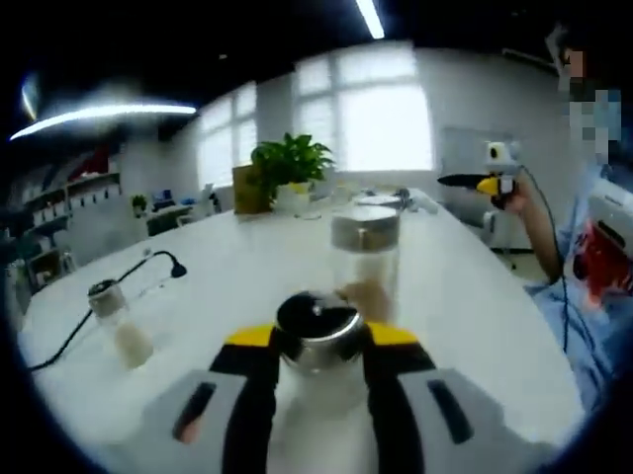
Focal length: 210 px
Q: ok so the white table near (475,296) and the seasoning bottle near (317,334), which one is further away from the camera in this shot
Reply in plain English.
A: Looks like the white table.
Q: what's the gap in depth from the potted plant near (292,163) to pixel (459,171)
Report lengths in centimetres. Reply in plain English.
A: About 75.2 centimetres.
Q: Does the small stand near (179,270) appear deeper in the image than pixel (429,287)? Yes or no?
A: Yes
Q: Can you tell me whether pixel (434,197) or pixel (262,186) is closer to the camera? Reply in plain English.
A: Pixel (262,186) sits closer.
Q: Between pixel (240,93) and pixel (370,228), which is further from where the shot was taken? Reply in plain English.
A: It's pixel (240,93).
